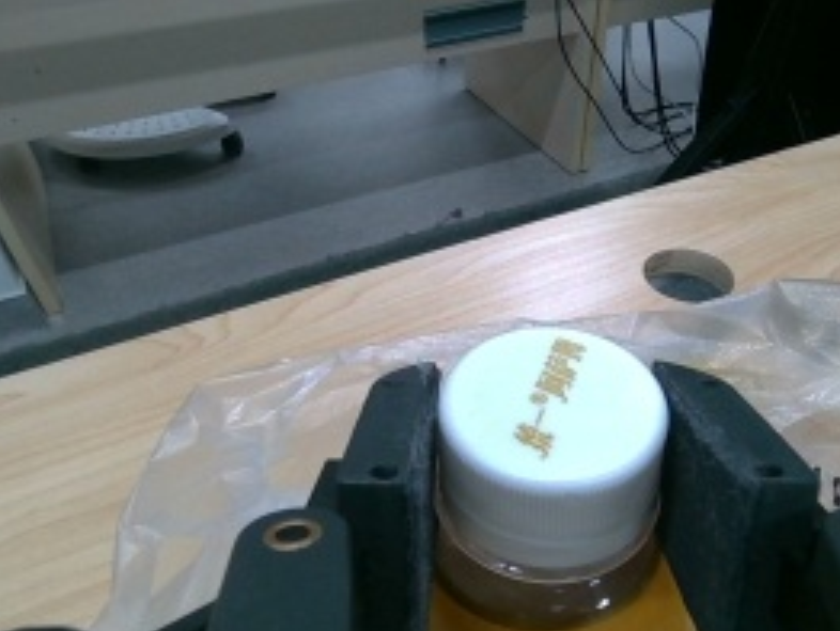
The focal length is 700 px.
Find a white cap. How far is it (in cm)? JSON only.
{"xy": [553, 414], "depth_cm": 9.0}
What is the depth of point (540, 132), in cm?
174.6
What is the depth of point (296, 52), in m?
1.231
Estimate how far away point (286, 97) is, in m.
1.992
